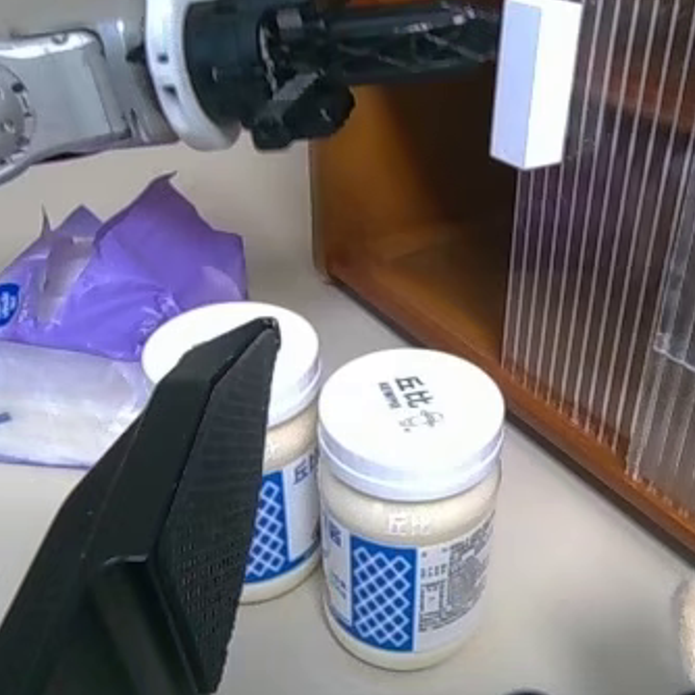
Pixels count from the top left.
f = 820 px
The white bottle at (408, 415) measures 4.9 centimeters across.
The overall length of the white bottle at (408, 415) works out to 9.8 centimeters.
